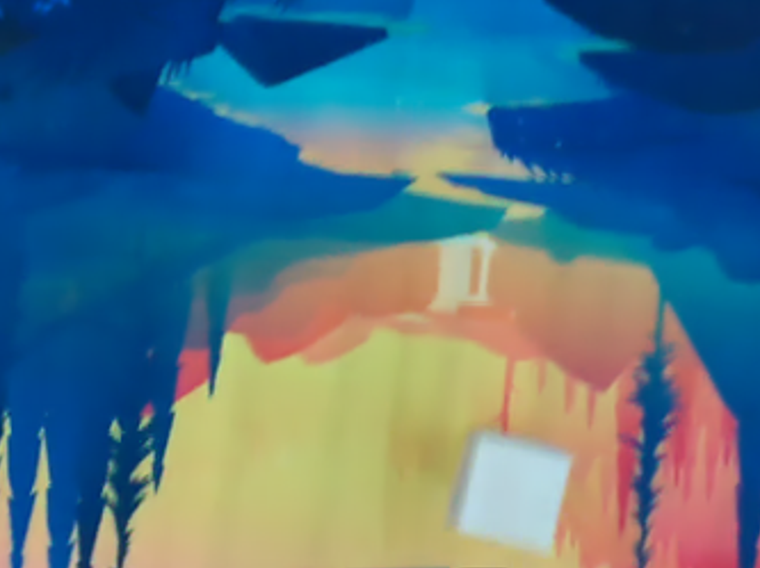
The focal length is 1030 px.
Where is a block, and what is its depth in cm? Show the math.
Pixel: (514, 471)
Opposite edges: (499, 542), (522, 440)
Apparent size = sqrt((522 - 499)^2 + (542 - 440)^2) = 105 px
Real size ≈ 3.3 cm
Distance = focal length * real size / apparent size = 1030 * 3.3 / 105 = 32.4 cm
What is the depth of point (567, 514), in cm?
41.4
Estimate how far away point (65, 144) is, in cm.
41.8
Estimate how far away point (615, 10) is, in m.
0.412
